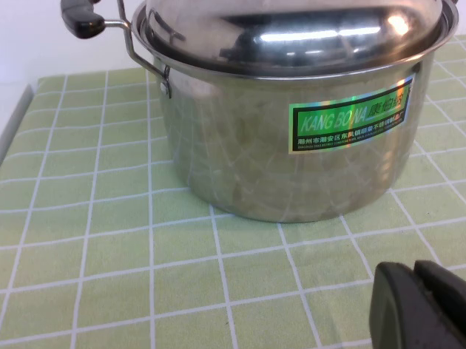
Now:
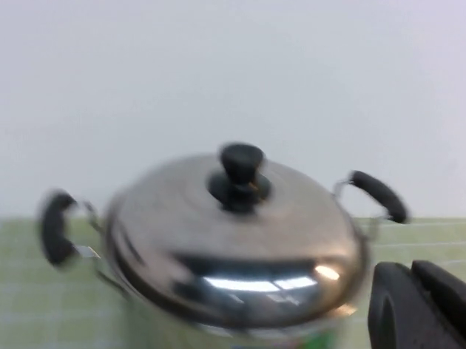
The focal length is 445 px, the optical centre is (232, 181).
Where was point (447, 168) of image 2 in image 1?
out of view
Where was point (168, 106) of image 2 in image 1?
out of view
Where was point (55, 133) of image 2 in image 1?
out of view
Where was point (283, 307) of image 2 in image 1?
[351, 56]
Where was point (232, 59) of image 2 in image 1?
out of view
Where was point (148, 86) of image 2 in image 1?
out of view
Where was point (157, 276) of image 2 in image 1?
[199, 43]
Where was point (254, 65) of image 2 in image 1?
out of view
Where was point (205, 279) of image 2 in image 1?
[254, 34]
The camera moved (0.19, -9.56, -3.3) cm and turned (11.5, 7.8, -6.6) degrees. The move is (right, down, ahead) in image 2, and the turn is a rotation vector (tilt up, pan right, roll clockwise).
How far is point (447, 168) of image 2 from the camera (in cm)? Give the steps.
Same point in image 1: out of view, so can't triangulate
Depth by eye ≈ 63.6 cm
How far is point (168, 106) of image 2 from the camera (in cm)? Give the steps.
Same point in image 1: out of view, so can't triangulate
Depth by eye ≈ 54.1 cm
